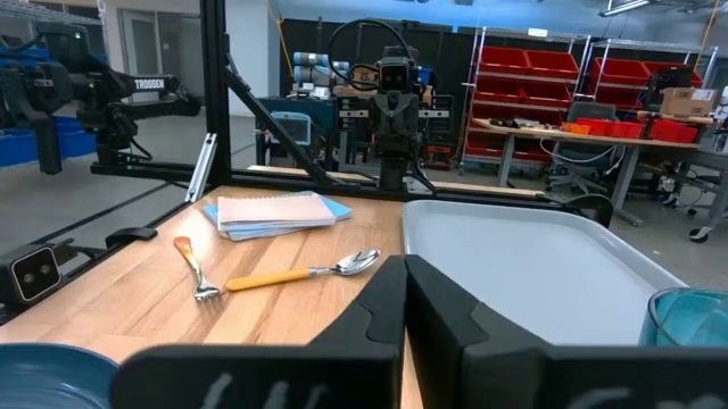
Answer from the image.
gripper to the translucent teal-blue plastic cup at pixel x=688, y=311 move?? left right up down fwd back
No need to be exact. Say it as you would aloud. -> right: one hundred thirty-six millimetres, down: forty-seven millimetres, forward: forty-four millimetres
